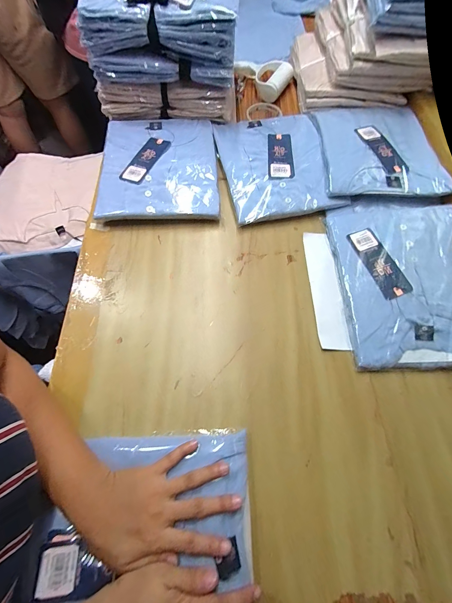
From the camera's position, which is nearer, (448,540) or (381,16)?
(448,540)

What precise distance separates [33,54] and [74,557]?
1.570m

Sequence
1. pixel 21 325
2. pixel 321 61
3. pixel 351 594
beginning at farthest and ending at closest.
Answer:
1. pixel 21 325
2. pixel 321 61
3. pixel 351 594

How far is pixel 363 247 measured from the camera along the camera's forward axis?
43.3 cm

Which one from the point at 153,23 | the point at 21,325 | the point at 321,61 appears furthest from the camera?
the point at 21,325

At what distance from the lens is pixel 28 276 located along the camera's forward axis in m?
0.578

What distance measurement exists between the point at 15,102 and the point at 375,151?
152.9cm

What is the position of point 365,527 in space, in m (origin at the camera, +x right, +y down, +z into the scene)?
(0.156, 0.252, 0.315)

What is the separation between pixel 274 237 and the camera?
466 mm

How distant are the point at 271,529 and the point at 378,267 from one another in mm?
373

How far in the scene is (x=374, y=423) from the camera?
14.19 inches

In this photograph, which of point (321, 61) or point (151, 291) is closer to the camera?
point (151, 291)

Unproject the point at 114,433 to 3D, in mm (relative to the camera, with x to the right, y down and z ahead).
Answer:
(-136, 160, 332)

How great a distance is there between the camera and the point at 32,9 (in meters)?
0.937

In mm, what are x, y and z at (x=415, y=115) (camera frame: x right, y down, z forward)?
(386, -380, 543)

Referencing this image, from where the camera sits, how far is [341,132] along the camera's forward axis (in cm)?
51.2

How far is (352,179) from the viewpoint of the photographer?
0.461 meters

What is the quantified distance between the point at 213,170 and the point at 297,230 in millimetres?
190

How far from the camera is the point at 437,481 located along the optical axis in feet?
1.111

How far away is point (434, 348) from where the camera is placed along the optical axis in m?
0.377

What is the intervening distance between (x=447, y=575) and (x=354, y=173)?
1.771 feet

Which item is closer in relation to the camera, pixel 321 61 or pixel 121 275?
pixel 121 275

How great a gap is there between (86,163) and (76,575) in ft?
3.039
